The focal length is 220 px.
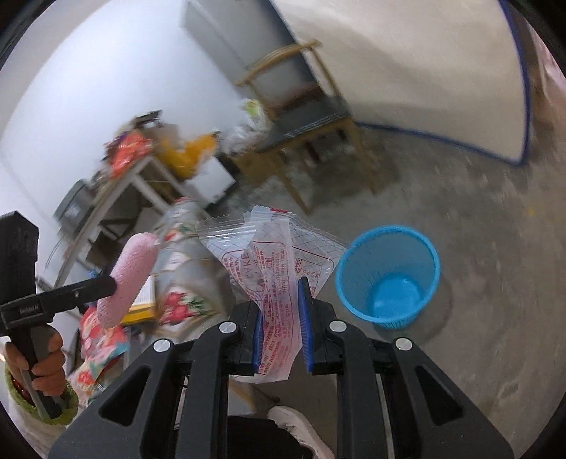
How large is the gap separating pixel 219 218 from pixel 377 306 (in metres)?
1.28

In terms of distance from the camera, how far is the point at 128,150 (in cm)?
84.7

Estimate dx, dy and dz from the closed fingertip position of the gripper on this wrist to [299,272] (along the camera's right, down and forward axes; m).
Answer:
(0.011, -0.012, 0.003)

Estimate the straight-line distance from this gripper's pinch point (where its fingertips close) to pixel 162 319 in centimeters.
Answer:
29.5

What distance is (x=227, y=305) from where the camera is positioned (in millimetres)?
416

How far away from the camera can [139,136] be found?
2.807ft

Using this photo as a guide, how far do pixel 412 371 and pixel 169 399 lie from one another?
0.08m

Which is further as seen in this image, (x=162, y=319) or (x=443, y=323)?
(x=443, y=323)

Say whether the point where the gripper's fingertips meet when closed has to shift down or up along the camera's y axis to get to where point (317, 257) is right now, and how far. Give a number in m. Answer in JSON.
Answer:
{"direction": "up", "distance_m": 0.021}

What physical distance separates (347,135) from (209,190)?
1.14m

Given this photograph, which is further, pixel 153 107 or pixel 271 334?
pixel 153 107

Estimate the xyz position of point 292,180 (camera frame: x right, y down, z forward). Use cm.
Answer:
(8.0, -33.9, 136.4)

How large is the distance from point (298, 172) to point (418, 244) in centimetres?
104.2

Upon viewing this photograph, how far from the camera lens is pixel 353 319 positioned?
61.8cm

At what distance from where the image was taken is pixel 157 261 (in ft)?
1.62

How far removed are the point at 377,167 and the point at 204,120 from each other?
1720 millimetres

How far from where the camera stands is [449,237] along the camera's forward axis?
581mm

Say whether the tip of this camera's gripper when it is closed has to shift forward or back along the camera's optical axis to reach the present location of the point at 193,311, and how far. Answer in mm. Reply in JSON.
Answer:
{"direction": "forward", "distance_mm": 189}

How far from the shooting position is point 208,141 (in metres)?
1.75

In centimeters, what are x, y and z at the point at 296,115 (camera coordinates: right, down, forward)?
(7.5, -52.2, 86.5)

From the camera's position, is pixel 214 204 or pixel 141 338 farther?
pixel 214 204

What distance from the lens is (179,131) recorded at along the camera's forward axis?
182.8 centimetres

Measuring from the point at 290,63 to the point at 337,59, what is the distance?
47.2 centimetres

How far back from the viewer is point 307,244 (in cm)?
13.8

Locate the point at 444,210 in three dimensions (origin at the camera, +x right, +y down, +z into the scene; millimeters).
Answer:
(619, -86, 650)

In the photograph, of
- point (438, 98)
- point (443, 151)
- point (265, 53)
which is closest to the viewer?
point (438, 98)

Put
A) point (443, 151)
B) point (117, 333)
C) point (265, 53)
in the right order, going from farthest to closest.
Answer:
point (265, 53) > point (443, 151) > point (117, 333)
